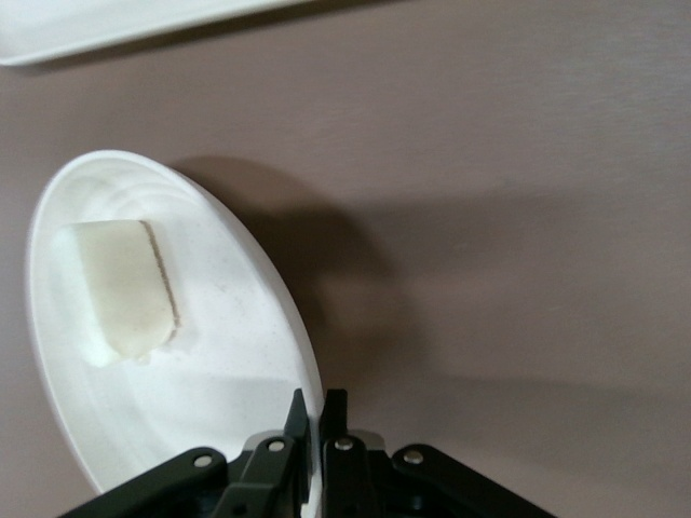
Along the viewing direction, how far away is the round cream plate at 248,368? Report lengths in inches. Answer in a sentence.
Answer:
It's 7 inches away.
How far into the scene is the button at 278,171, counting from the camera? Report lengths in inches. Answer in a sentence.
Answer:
I can't see the button here.
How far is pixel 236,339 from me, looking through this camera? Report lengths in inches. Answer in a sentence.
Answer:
I'd estimate 7 inches.
